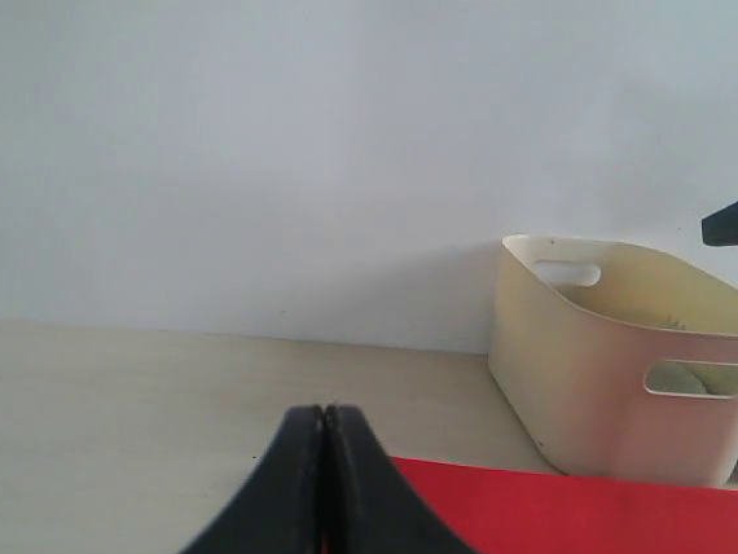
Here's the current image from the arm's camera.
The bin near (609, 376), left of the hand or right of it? right
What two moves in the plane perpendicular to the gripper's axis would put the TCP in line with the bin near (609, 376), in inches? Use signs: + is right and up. 8.3, -6.3
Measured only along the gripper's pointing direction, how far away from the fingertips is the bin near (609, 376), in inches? 12.6
